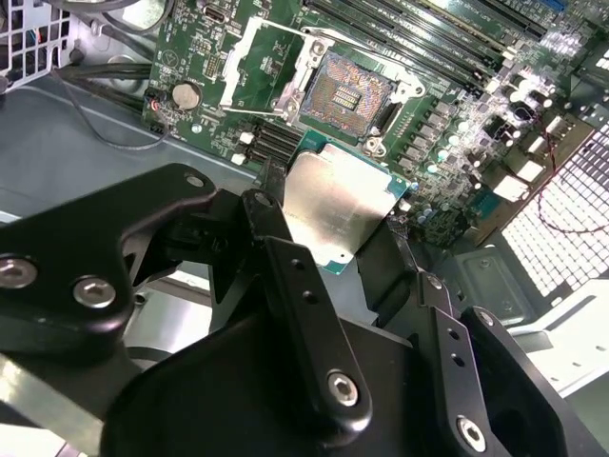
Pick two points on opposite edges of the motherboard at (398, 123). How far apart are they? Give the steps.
Actual size: about 33.1 cm
Opposite edges: (148, 123), (574, 123)
Size in the image = 574 - 148 = 426 px
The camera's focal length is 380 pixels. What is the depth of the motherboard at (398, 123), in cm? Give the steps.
Distance from the camera = focal length * actual size / size in the image = 380 * 33.1 / 426 = 29.5 cm
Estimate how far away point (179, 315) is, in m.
0.397
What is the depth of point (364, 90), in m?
0.284
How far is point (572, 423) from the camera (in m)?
0.089
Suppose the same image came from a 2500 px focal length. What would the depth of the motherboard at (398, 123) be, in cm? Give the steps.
Distance from the camera = focal length * actual size / size in the image = 2500 * 33.1 / 426 = 194.2 cm
